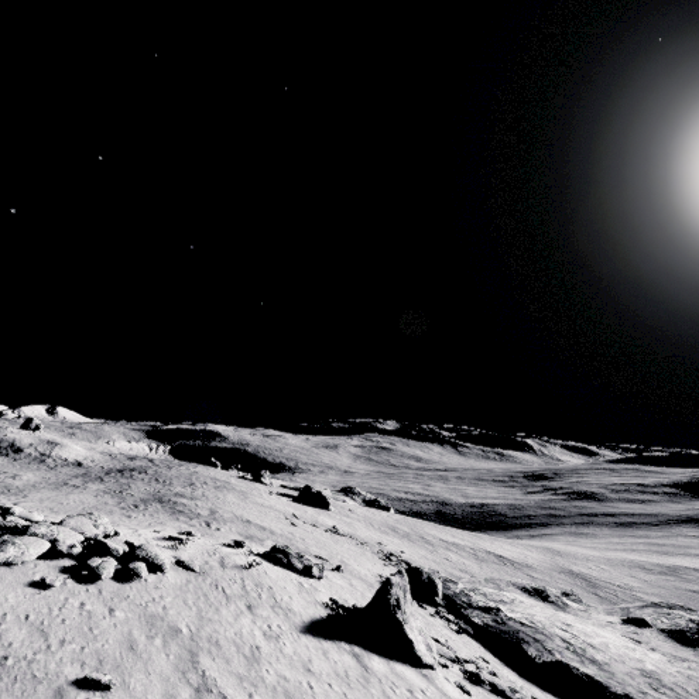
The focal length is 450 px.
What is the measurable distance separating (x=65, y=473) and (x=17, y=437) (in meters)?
26.9

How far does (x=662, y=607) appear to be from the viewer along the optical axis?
4047cm

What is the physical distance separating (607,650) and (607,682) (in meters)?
4.74

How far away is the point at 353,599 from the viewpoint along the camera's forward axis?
22958mm

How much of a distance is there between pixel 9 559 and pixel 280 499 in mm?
48746

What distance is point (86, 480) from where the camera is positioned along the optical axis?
49.3 m

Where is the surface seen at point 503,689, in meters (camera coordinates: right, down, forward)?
(6.36, 14.40, 18.83)

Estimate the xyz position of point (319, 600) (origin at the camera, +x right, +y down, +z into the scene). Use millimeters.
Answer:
(-1423, 11455, 19871)

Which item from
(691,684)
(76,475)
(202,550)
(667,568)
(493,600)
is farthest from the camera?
(667,568)

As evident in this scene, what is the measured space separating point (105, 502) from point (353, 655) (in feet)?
94.6

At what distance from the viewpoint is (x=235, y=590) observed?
17417mm

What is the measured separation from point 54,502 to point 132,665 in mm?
28461

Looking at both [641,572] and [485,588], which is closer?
[485,588]

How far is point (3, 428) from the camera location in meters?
74.3

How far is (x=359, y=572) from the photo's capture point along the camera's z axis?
104ft

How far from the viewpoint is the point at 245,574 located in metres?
19.5

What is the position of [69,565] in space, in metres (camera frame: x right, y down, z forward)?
(-9.57, 7.44, 14.53)

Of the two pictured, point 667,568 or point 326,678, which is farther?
point 667,568

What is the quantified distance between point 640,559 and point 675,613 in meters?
45.1

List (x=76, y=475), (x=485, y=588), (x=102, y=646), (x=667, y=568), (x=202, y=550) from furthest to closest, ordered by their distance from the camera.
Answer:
(x=667, y=568), (x=76, y=475), (x=485, y=588), (x=202, y=550), (x=102, y=646)

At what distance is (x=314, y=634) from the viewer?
1635 cm

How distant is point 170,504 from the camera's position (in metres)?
38.8

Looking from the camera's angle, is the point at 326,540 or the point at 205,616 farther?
the point at 326,540
